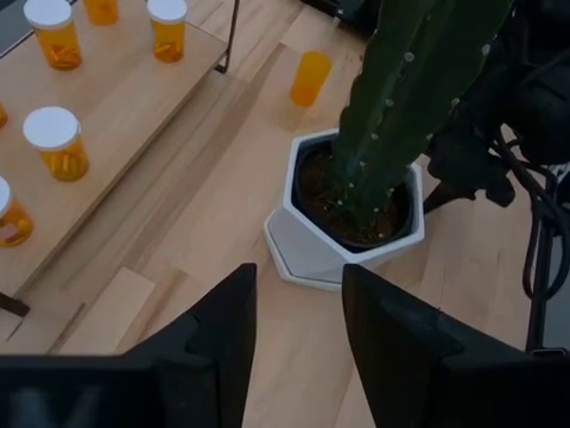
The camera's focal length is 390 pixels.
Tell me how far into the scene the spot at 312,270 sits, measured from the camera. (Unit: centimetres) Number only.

38.7

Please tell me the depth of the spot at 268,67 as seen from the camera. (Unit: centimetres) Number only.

58.3

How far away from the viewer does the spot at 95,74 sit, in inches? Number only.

17.7

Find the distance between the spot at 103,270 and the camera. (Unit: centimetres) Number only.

39.7

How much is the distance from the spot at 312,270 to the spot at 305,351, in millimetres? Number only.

95

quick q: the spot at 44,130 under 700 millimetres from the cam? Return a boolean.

true

